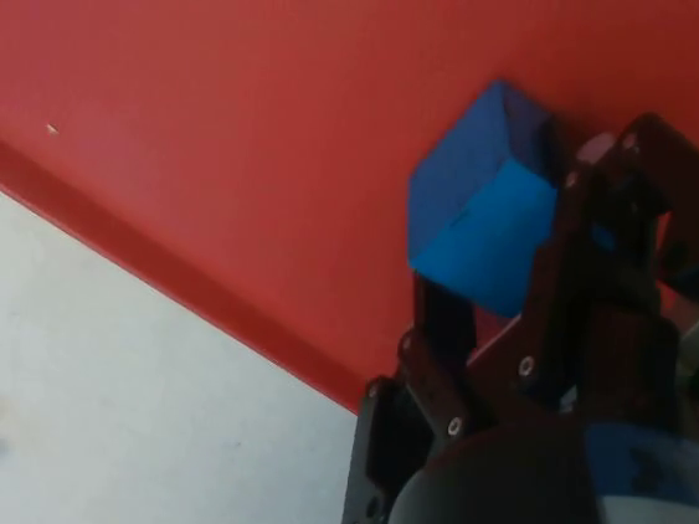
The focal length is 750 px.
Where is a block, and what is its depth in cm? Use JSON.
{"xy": [478, 217], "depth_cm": 22.2}
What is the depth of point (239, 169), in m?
0.280
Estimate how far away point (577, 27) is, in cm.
24.0
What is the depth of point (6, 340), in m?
0.346
